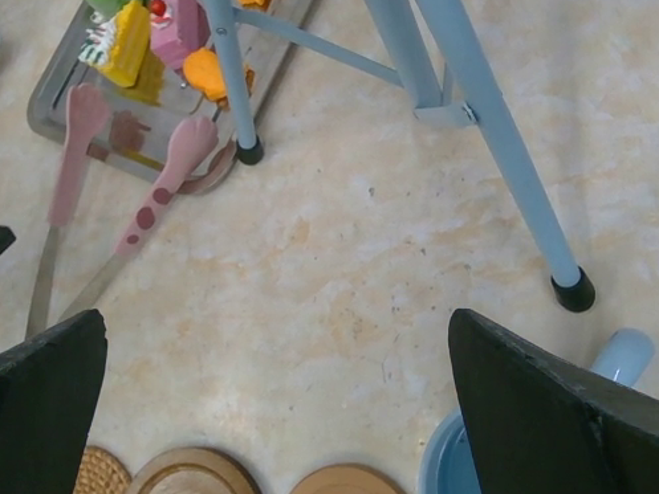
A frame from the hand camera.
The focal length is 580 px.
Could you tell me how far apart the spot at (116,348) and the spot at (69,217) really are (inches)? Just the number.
5.3

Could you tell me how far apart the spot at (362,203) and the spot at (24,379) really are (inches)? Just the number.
12.3

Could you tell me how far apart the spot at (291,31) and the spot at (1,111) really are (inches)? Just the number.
16.1

